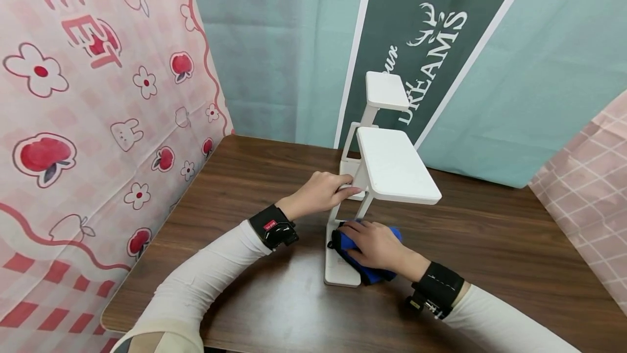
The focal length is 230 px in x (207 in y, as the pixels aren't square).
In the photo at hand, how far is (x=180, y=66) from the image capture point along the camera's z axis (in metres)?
0.528

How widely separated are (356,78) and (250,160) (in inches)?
15.30

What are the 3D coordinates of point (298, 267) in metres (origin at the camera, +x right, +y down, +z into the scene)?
(-0.021, 0.211, 0.474)

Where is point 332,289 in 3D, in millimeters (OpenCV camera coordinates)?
(49, 250, 450)

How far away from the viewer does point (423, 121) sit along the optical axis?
640 millimetres

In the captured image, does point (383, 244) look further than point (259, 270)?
No

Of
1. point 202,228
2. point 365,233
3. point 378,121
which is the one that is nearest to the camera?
point 365,233

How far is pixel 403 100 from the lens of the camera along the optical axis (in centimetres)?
40.3

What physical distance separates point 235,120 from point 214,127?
0.075 m

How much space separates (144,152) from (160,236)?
0.202 m

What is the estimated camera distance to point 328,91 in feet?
1.998

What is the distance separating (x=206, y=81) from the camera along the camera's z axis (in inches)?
24.36

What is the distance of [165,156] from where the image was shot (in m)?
0.541

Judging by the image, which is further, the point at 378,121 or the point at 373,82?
the point at 378,121

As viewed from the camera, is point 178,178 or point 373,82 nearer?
point 373,82

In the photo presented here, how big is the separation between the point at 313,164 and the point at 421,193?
497mm

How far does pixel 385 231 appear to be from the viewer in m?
0.443

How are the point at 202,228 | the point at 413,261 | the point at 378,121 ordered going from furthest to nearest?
1. the point at 378,121
2. the point at 202,228
3. the point at 413,261

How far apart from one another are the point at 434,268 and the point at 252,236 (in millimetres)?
304

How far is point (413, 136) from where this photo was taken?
2.224ft

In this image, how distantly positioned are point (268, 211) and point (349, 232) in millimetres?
176

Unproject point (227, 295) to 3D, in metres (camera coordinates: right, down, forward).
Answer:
(-0.153, 0.248, 0.425)

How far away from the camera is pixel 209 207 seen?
1.845ft
